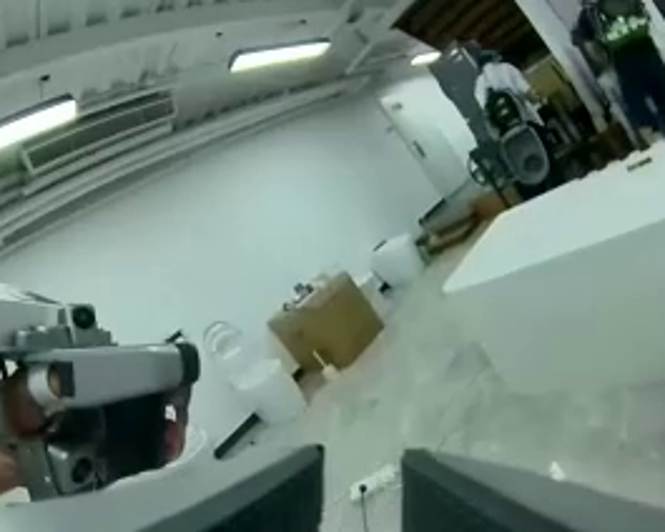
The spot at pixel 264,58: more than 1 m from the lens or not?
Yes
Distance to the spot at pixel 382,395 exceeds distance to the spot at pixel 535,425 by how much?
1.07 m
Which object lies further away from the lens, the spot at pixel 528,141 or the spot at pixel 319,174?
The spot at pixel 319,174
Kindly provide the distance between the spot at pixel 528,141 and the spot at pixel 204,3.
2.65 m
